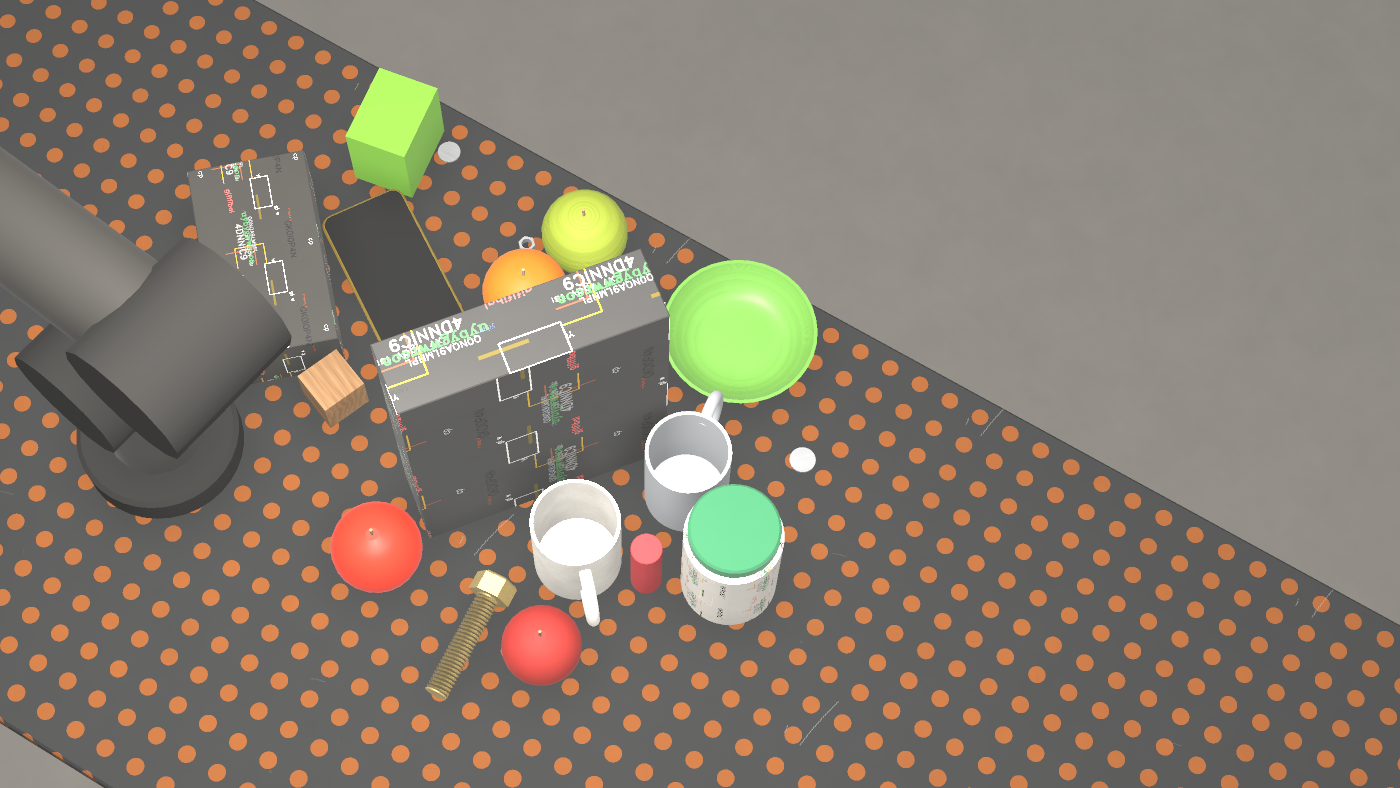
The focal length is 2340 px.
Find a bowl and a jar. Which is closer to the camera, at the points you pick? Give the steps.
Bowl: pixel (741, 331), depth ≈ 199.5 cm
Jar: pixel (731, 554), depth ≈ 178.2 cm
Depths: 178.2 < 199.5
Closer: jar
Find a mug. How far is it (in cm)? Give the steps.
Position in the image: (577, 536)
Edges: (573, 479), (578, 599)
Size in the image = sqrt((578 - 573)^2 + (599 - 479)^2) = 120 px
True size ≈ 10.0 cm
Depth = focal length * true size / size in the image = 2340 * 10.0 / 120 = 195.0 cm
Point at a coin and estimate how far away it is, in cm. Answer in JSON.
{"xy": [449, 152], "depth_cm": 205.3}
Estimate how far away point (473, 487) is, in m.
1.856
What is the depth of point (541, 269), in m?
1.946
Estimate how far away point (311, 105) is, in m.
2.069
